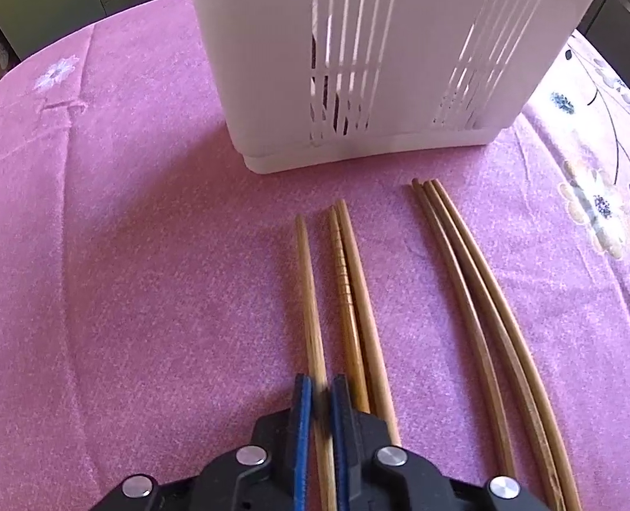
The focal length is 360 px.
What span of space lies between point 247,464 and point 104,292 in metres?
0.106

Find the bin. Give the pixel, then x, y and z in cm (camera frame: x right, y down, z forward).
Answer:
[381,30], at (2.0, -6.9, 9.4)

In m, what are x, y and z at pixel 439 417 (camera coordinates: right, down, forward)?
(0.047, 0.060, 0.121)

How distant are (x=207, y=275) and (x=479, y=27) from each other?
13.7 cm

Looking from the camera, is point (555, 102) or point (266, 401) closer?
point (266, 401)

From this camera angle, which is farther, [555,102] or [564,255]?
[555,102]

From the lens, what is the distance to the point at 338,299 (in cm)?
13.8

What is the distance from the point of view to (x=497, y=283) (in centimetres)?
13.9

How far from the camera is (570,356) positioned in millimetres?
129

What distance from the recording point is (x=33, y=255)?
0.145m

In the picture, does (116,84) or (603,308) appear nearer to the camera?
(603,308)

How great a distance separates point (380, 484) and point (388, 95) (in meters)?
0.125

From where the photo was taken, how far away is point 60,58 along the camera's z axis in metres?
0.215

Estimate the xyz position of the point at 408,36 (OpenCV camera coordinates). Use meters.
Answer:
(0.029, -0.070, 0.097)

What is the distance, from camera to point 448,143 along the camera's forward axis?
0.163 metres

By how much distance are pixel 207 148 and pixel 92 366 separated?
0.113 meters

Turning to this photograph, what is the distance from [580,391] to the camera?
12.3 centimetres

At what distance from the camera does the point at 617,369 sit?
126 mm
